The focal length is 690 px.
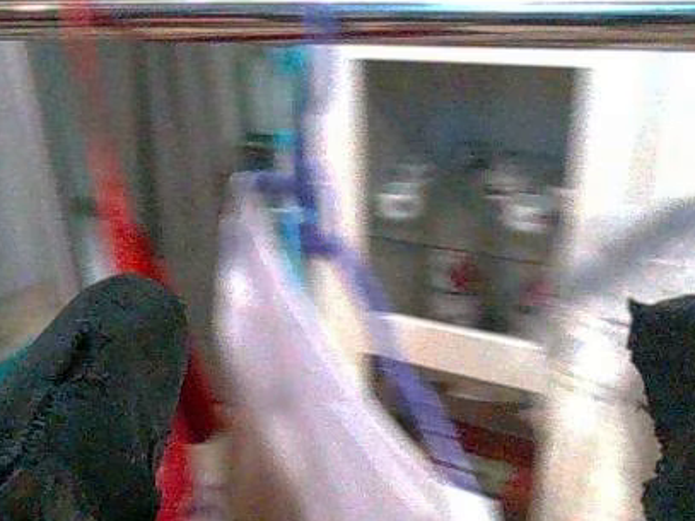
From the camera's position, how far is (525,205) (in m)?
0.853

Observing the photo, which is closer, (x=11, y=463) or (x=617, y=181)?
(x=11, y=463)

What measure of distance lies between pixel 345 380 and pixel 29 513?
21.6 cm

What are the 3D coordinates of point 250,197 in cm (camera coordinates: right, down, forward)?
(-5.4, -3.5, 38.7)

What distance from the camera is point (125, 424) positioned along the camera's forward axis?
7.7cm

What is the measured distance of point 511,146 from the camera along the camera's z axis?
87.3 centimetres

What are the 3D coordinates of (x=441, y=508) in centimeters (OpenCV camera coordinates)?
(3.1, 8.1, 22.7)

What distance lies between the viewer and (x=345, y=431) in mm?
279

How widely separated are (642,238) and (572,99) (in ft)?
1.388

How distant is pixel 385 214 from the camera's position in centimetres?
88.8

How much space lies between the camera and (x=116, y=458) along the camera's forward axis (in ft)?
0.244

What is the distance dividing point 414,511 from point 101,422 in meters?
0.187

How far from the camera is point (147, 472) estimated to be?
7.9cm

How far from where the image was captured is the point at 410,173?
3.056ft

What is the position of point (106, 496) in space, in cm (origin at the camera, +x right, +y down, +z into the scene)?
(-2.5, 2.4, 7.3)

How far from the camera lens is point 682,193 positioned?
2.210ft

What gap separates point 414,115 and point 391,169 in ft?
0.246

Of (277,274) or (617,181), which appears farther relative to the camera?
(617,181)

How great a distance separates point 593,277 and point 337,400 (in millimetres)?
153

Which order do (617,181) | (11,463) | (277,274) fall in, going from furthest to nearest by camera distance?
(617,181) > (277,274) > (11,463)

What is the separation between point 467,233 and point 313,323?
656 mm

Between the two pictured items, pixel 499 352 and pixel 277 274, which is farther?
pixel 499 352

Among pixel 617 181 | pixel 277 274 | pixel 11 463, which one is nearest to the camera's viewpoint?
pixel 11 463
